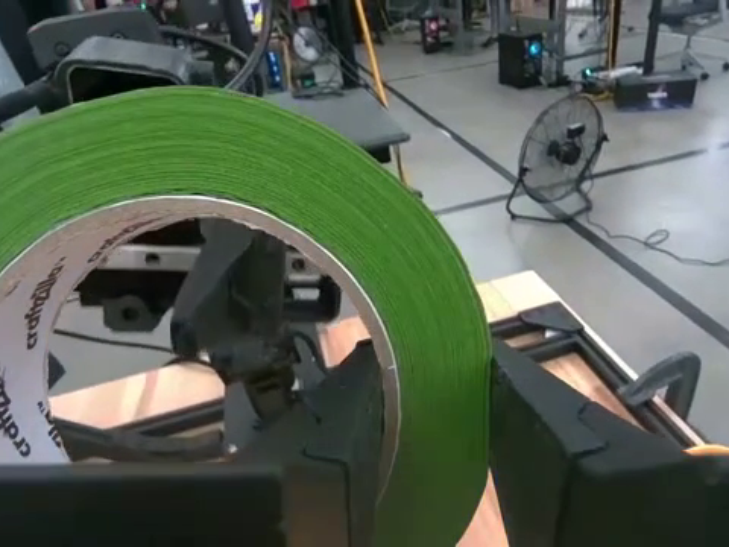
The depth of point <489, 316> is 67.1 cm.
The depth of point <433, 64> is 612.6 cm.
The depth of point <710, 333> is 171.8 cm.
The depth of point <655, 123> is 347.9 cm.
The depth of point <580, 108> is 241.5 cm.
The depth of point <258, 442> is 6.3 cm.
